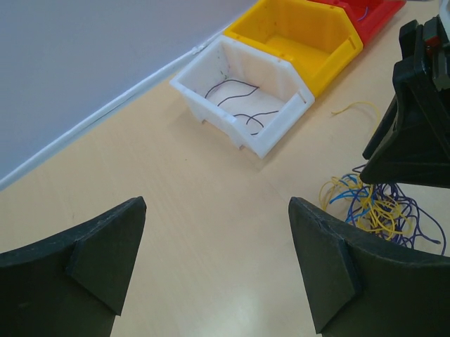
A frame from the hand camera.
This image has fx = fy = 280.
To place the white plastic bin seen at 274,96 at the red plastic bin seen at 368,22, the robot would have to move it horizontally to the right in the image.
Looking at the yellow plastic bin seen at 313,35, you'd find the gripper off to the left in this shot.
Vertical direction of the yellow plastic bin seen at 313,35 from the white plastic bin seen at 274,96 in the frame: up
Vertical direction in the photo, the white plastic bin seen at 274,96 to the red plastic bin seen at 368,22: up.
